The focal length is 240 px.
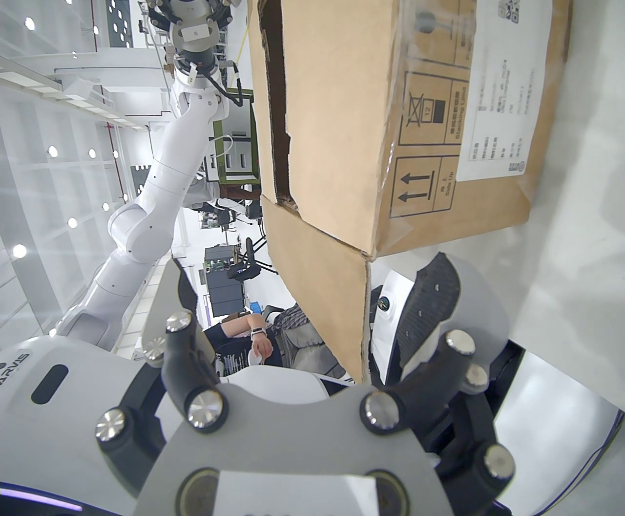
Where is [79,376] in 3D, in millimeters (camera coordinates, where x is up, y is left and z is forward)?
(-193, 346, 339)

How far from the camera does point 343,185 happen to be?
0.143 meters

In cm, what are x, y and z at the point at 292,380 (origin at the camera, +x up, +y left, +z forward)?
(-25.4, 2.2, 45.2)

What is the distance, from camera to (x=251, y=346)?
114.0 centimetres

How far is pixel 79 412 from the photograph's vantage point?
0.295 meters

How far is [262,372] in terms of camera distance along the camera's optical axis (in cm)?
46.0

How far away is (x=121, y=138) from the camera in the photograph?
5.523m

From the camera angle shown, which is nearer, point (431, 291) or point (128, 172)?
point (431, 291)

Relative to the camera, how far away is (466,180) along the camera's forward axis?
14.1 cm

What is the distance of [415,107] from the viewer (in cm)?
11.1

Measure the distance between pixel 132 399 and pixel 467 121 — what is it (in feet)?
0.649

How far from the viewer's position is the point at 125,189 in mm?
5734

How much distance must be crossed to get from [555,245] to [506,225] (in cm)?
4.5

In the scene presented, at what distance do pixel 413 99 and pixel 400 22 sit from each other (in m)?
0.032

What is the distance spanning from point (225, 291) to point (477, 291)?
5.182 m

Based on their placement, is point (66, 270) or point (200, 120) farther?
point (66, 270)

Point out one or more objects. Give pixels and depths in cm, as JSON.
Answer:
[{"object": "screws", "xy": [205, 408], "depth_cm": 5.6}]

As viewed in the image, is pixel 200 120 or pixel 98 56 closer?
pixel 200 120
